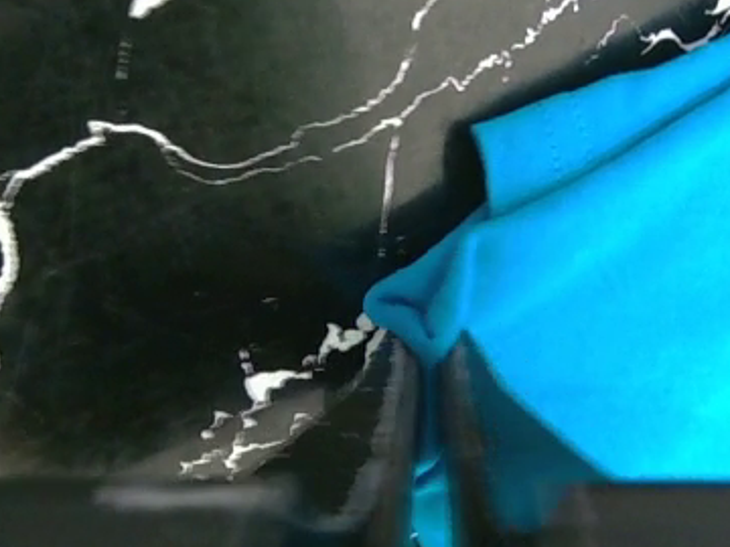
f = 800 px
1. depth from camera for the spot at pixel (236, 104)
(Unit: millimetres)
That's 122 millimetres.
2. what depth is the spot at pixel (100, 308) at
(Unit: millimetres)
It's about 123 millimetres away.
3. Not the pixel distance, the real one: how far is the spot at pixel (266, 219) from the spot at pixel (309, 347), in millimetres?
Just about 26 millimetres.
